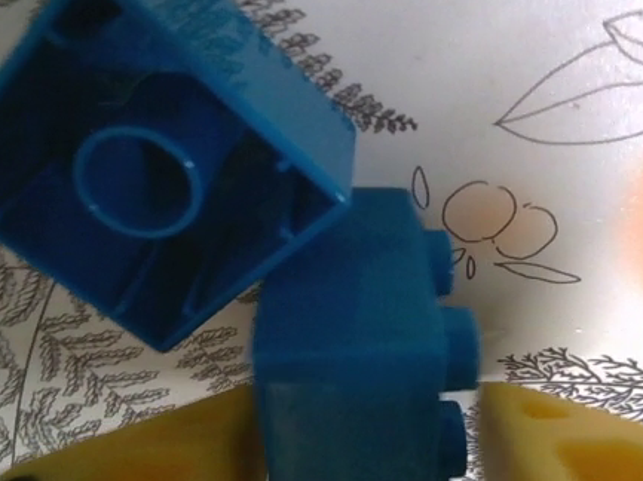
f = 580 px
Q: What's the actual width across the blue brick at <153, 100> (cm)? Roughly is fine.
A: 3 cm
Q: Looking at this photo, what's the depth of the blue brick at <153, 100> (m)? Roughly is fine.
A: 0.06 m
